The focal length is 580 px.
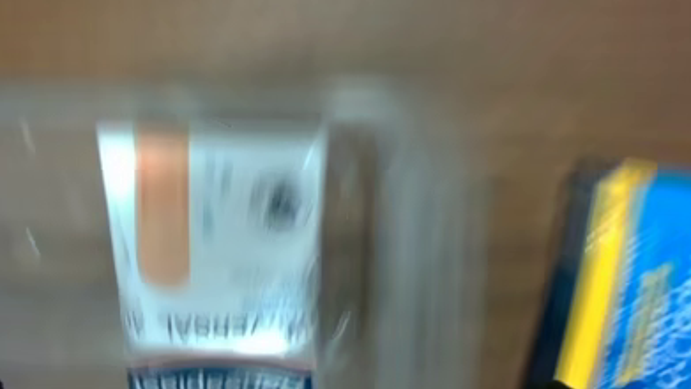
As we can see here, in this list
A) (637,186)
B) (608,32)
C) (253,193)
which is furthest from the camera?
(608,32)

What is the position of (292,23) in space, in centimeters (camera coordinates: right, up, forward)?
(-2.2, 7.0, 23.5)

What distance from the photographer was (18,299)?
0.781ft

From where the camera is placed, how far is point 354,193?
248 mm

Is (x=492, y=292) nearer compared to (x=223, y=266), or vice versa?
(x=223, y=266)

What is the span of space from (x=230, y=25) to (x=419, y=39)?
7.7 cm

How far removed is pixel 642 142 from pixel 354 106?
0.396 feet

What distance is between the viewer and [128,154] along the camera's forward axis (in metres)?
0.194

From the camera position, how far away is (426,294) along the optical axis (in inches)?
10.22

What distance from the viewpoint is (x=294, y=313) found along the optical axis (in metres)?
0.207

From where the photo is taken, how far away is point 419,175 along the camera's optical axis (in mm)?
251

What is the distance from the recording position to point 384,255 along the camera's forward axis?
0.254 meters

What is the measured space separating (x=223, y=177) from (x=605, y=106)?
16.2 cm

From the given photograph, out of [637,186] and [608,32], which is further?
[608,32]

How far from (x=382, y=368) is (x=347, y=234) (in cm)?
6.5

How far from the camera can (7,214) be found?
232 millimetres

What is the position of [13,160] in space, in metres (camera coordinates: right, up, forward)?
(-0.143, 0.015, 0.229)

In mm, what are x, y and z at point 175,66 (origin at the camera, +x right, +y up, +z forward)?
(-71, 53, 232)

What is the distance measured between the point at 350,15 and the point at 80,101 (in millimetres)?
118

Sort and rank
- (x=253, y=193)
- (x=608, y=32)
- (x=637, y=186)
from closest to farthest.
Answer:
(x=253, y=193)
(x=637, y=186)
(x=608, y=32)

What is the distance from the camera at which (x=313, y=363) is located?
0.840ft

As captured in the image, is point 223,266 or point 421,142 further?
point 421,142

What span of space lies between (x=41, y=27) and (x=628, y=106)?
0.245m
